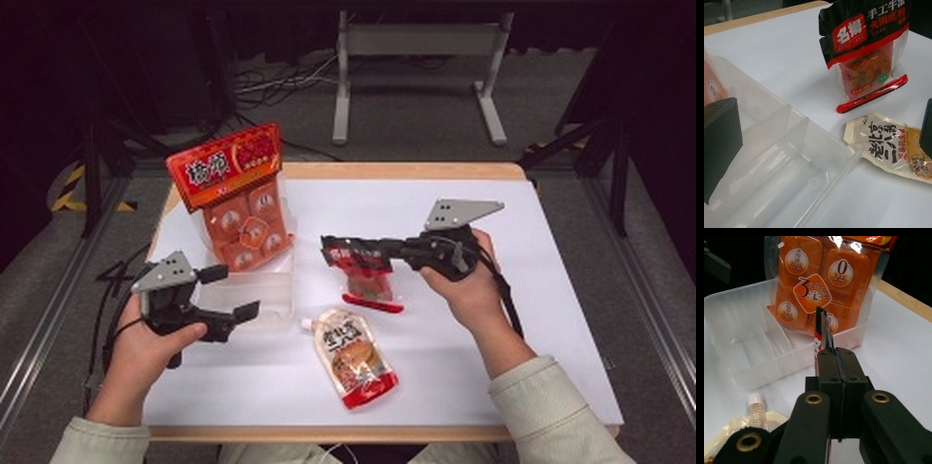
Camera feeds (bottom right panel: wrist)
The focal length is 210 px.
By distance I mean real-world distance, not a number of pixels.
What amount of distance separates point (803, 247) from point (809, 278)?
0.043 m

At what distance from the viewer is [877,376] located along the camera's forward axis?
1.005 ft

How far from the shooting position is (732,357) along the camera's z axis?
343 mm

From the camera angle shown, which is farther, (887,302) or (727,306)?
(887,302)

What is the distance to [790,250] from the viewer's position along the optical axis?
11.86 inches

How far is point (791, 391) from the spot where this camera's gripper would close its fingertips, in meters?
0.191

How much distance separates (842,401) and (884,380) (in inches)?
9.43

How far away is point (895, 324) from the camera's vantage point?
0.397m

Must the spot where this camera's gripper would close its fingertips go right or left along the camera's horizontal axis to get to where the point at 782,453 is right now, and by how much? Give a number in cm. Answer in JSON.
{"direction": "left", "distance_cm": 1.6}

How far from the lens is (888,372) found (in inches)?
12.24

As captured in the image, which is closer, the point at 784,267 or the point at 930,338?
the point at 784,267

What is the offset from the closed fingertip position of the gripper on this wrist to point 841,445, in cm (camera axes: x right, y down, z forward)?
(1.8, 10.2, 12.2)

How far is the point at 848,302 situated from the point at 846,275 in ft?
0.130

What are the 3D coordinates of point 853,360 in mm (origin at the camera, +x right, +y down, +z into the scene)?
(16, 5, 94)

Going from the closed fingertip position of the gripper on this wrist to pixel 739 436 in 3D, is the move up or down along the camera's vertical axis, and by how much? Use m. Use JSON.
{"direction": "down", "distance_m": 0.017}

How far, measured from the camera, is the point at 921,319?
40.8 centimetres

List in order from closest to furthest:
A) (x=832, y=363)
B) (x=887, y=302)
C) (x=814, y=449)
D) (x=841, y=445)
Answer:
1. (x=814, y=449)
2. (x=832, y=363)
3. (x=841, y=445)
4. (x=887, y=302)

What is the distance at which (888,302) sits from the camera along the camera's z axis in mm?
462

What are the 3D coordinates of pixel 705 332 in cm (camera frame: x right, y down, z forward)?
(-21.9, -3.4, 39.9)

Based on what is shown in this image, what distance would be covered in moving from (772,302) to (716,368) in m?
0.143

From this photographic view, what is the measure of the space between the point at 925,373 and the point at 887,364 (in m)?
0.055

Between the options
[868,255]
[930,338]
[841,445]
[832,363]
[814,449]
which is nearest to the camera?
[814,449]

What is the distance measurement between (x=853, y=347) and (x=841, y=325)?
0.044m

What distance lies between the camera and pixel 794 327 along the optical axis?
0.350 m

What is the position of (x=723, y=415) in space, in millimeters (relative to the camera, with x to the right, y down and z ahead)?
(-123, 85, 267)

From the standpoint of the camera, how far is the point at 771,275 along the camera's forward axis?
335 millimetres

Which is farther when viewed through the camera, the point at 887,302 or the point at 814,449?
the point at 887,302
